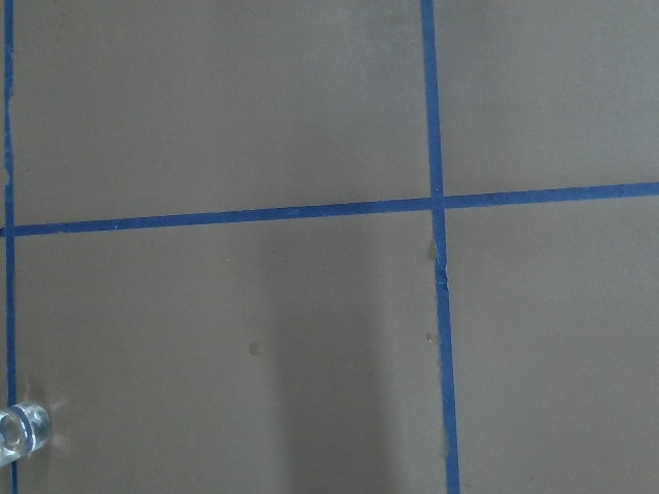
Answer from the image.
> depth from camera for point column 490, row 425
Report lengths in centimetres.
37.9
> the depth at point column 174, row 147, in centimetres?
43.2
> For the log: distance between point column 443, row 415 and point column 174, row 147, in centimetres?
32.8
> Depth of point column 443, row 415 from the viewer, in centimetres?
38.5
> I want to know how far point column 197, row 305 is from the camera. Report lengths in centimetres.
42.3
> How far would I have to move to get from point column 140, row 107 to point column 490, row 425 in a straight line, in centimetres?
41.0
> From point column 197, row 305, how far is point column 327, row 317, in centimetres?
11.8
